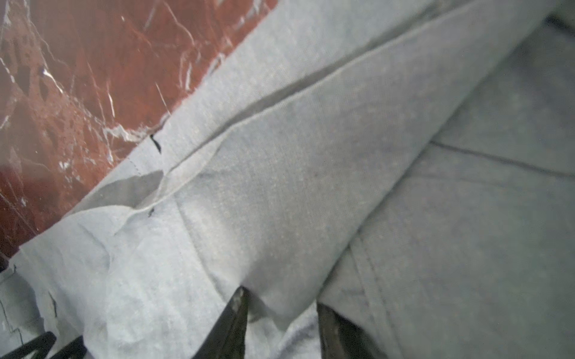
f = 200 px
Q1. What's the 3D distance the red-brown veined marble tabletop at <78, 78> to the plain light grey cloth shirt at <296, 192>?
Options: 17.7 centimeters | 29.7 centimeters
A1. 17.7 centimeters

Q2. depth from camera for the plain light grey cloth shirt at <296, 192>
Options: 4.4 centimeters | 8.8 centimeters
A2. 8.8 centimeters

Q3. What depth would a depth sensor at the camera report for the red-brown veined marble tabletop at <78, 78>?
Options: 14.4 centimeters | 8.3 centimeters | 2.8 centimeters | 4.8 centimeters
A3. 14.4 centimeters

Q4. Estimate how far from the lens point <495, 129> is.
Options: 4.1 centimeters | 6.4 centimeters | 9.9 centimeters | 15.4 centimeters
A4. 6.4 centimeters

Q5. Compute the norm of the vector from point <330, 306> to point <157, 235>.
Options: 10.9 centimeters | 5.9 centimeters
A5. 10.9 centimeters

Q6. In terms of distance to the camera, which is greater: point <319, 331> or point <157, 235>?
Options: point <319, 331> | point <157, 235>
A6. point <157, 235>

